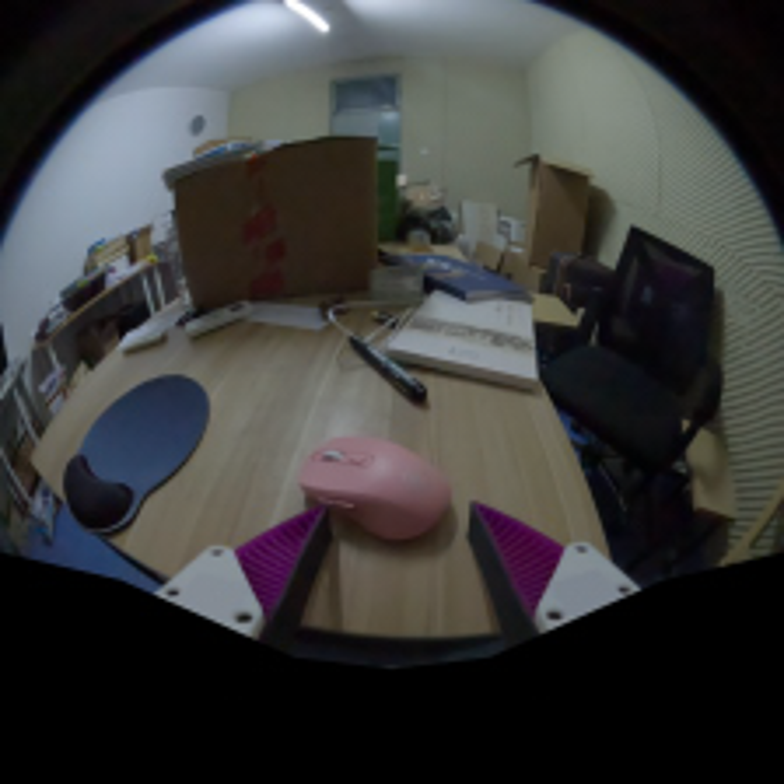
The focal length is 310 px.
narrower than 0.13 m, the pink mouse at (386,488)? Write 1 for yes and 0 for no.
1
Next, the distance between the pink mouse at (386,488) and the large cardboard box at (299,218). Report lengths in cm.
They're about 49.7 cm apart.
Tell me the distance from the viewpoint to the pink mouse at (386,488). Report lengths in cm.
Its depth is about 17.7 cm.
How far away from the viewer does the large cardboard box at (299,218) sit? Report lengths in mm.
It's roughly 468 mm from the lens.
